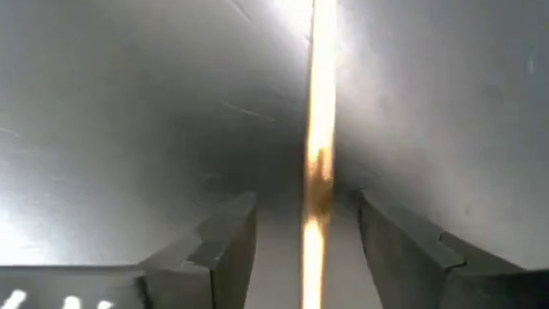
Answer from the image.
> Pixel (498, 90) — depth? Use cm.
11.2
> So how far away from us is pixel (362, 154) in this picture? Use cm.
11.7
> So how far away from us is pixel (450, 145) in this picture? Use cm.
11.6
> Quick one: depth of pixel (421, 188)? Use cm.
11.9
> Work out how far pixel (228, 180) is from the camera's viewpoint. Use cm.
11.9
